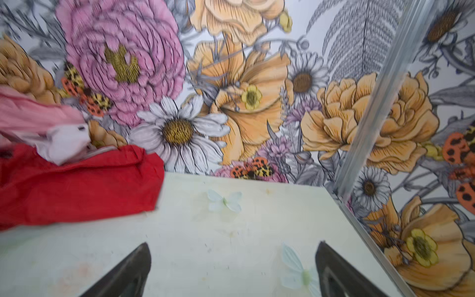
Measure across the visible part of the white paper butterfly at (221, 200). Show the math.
Real span ≈ 7.8 cm
Edge pixels: (210, 200), (238, 201)
Span in pixels = √((238 - 210)² + (201 - 200)²) = 28 px
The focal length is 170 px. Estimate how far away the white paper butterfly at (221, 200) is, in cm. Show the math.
Depth = focal length · real span / span in pixels = 170 · 7.8 / 28 = 47.4 cm
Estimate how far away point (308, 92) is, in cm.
46.9
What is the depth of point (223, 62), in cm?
45.1
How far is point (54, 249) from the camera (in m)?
0.306
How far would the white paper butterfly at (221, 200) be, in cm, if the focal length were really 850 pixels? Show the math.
Depth = focal length · real span / span in pixels = 850 · 7.8 / 28 = 236.8 cm
